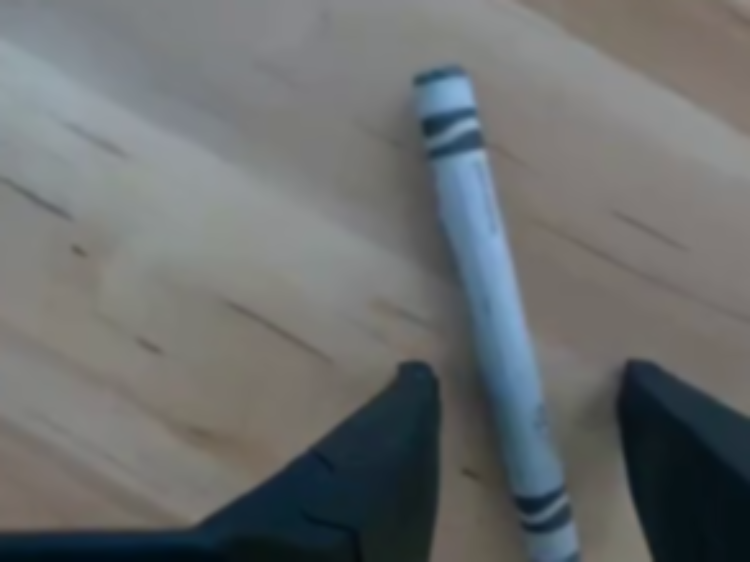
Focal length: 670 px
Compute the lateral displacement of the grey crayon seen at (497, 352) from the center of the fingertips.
Left 0.3 inches
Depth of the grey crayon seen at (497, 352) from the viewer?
About 4.1 inches
